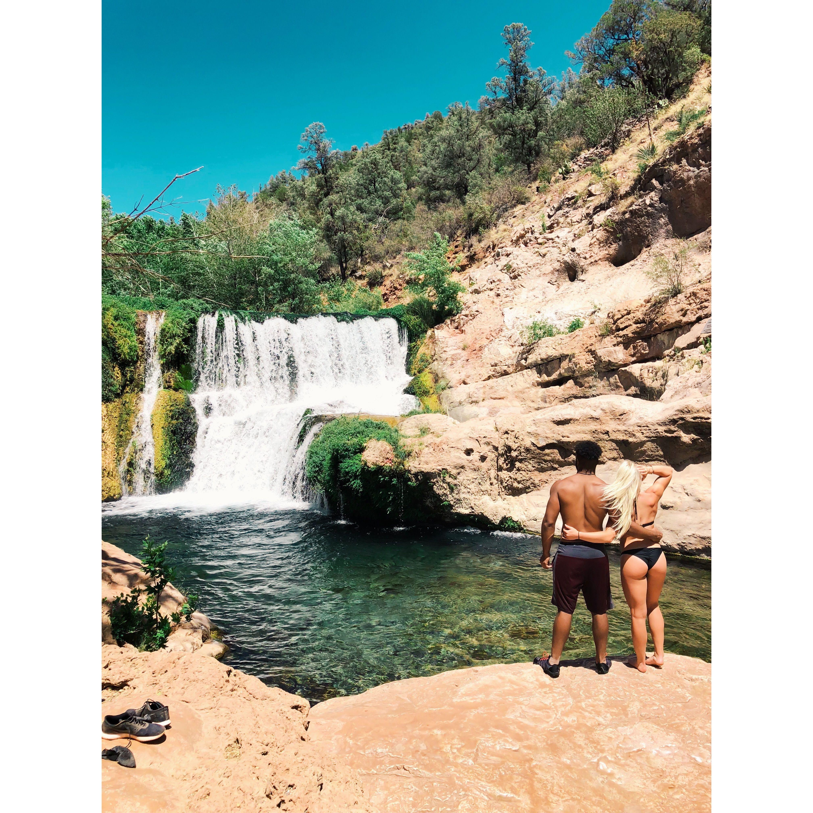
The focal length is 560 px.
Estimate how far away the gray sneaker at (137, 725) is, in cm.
230.7
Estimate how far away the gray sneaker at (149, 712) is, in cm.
246.7
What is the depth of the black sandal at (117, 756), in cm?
212.7
